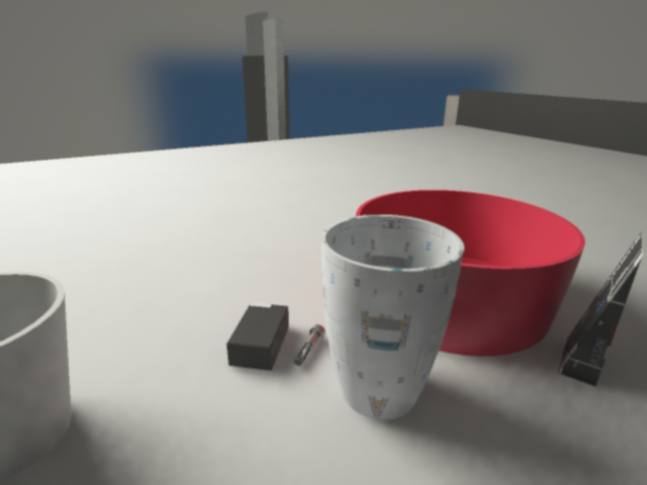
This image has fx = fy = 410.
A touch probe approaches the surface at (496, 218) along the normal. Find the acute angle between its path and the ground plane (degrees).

5

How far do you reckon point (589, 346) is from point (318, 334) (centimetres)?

17

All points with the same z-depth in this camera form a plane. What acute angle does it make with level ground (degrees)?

66

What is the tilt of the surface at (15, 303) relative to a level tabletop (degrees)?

80

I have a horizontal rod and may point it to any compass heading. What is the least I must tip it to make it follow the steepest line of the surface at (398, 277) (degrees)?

89

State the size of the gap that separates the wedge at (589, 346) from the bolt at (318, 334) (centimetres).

15

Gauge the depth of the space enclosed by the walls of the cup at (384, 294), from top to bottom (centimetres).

10

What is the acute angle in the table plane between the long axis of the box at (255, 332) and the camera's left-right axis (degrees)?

81

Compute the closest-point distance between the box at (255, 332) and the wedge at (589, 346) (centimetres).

18

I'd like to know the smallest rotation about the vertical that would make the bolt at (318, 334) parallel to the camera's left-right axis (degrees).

69

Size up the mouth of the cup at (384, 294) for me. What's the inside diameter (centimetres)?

7

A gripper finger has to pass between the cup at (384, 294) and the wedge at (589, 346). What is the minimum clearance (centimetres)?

9

